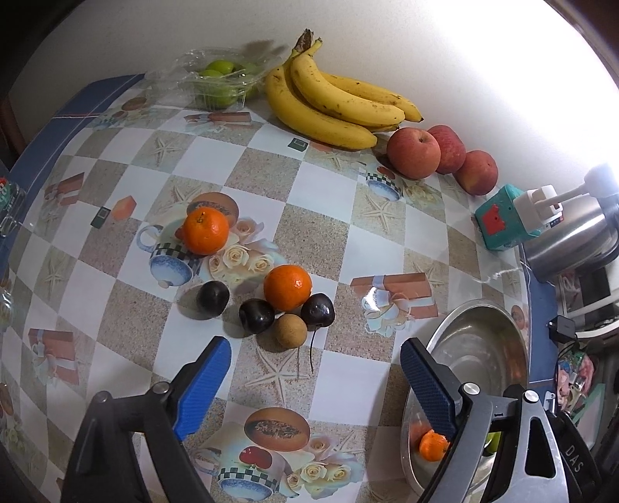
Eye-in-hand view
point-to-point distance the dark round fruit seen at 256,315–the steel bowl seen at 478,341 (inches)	10.1
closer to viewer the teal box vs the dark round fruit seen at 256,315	dark round fruit
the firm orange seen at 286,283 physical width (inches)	1.4
